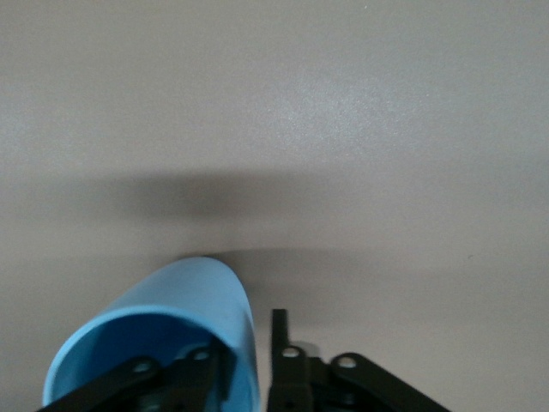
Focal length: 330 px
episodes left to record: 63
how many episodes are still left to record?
63 episodes
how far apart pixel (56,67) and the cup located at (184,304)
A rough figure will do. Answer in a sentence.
The estimated distance from the cup located at (184,304) to pixel (56,67) is 17 cm.
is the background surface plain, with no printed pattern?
Yes, it's plain
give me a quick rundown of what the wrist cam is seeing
A blue, cup-like object is tipped over at the bottom of the frame, with its open end towards the camera. Black gripper fingers are next to it, one of them reaching into the opening. The rest is a plain greyish surface with some soft shadows.
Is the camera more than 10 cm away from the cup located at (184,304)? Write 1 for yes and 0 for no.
1
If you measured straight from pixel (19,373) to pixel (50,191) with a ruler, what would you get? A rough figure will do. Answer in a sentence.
Pixel (19,373) and pixel (50,191) sit about 13 cm from each other.
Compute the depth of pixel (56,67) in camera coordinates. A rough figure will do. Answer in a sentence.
Pixel (56,67) lies at roughly 20 cm from the camera.
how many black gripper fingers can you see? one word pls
Two
